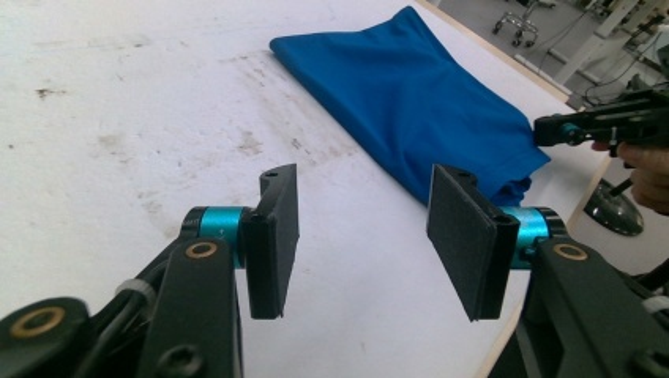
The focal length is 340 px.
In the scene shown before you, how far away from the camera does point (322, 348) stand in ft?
0.49

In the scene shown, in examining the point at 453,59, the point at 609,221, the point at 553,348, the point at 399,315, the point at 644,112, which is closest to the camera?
the point at 553,348

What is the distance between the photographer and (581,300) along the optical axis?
2.29 inches

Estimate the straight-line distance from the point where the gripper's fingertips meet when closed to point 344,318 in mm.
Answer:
78

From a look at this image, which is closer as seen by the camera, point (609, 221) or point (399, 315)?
point (399, 315)

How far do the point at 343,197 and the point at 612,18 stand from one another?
9.135ft

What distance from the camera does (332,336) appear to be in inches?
6.09

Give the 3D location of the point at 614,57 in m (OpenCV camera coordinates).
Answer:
(2.241, -1.056, 2.721)

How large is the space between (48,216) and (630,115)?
391 millimetres

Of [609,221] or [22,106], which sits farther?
[609,221]

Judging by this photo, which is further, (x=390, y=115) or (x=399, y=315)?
(x=390, y=115)

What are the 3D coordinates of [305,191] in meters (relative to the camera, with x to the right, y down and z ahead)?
(-0.018, 0.001, 0.206)

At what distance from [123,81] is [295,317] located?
0.604ft

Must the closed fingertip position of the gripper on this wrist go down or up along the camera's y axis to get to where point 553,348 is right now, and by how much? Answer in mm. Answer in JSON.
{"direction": "down", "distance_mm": 31}

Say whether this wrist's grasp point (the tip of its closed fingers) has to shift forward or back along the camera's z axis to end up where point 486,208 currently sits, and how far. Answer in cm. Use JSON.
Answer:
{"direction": "back", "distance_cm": 2.9}

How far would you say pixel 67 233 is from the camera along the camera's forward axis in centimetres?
14.7

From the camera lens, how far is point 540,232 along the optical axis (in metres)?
0.08

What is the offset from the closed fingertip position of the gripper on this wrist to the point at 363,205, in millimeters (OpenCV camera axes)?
(8, 8, 101)

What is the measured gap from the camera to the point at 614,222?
1.53 metres

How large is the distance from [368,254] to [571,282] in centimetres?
13.2

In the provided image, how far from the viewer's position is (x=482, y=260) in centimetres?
7.9

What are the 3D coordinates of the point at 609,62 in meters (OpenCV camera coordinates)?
(2.179, -1.007, 2.691)

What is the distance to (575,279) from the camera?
6.2cm

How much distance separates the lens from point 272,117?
239 mm

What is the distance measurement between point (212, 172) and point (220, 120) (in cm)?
4.6

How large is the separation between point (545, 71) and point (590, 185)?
8.476ft

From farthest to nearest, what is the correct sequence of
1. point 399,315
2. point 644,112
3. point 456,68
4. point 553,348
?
point 456,68
point 644,112
point 399,315
point 553,348
